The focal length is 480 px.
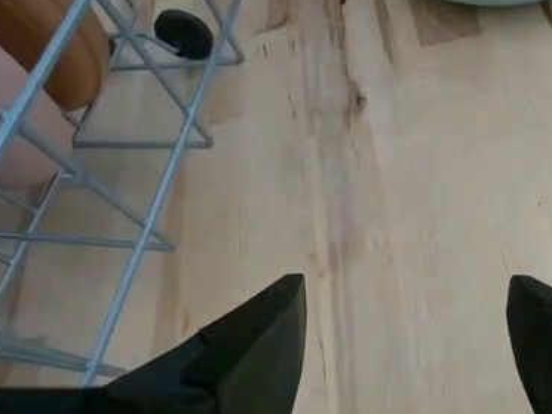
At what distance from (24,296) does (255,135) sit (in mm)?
186

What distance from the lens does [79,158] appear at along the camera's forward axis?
39.0cm

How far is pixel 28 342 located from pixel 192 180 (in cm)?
14.2

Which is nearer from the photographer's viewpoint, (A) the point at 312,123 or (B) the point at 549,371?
(B) the point at 549,371

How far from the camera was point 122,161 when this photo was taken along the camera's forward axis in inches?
14.69

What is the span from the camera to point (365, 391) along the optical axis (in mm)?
237

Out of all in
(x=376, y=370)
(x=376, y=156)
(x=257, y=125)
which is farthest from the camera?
(x=257, y=125)

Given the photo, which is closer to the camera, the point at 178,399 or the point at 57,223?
the point at 178,399

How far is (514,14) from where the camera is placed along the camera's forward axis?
32.2cm

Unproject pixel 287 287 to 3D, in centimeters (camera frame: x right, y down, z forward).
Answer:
(0.3, 1.6, 9.8)

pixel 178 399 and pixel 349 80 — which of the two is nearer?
pixel 178 399

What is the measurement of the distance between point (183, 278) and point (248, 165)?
8.6cm

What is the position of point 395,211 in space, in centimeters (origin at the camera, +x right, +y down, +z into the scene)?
(7.1, 0.3, 27.9)

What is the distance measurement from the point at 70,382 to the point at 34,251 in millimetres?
104

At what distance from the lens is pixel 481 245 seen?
0.823 feet

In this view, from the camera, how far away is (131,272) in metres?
0.22

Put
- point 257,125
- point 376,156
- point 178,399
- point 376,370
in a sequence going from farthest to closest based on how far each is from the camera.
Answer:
point 257,125 → point 376,156 → point 376,370 → point 178,399

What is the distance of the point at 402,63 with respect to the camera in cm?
33.3

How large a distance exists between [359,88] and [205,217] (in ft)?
0.45

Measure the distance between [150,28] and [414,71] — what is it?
24.4 centimetres

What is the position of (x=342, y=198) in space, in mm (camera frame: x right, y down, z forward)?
(42, -6, 295)

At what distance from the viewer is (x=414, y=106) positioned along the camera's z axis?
311mm

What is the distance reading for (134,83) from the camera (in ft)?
1.35
